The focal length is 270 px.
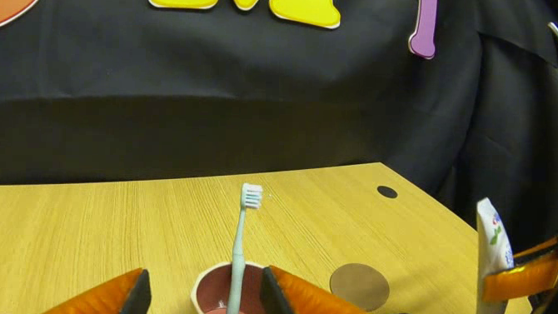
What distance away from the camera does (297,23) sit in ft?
1.506

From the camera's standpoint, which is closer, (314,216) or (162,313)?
(162,313)

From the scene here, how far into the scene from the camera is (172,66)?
1.257 ft

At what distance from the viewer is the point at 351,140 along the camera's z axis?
2.135ft

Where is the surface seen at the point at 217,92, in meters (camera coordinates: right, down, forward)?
(-0.101, -0.128, 0.439)

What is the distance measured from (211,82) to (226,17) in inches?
5.34

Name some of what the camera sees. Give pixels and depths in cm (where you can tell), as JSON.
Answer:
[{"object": "desk", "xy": [53, 236], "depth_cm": 26.7}, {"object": "coaster", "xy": [359, 284], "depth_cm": 33.1}, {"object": "toothbrush", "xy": [241, 253]}]

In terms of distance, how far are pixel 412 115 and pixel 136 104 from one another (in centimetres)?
71.2

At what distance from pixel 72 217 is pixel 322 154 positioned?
0.540 metres

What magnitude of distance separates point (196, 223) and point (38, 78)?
372mm

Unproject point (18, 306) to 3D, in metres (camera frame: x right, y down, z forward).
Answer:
(-0.281, 0.201, 0.144)

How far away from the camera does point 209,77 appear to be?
42.1 cm

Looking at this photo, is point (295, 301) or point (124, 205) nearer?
point (295, 301)

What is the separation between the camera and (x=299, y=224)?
43.7 centimetres

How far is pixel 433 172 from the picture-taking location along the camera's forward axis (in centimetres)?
90.3

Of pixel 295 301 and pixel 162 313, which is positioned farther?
pixel 162 313

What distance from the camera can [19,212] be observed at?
0.272 m

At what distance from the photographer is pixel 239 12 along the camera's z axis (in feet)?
1.318
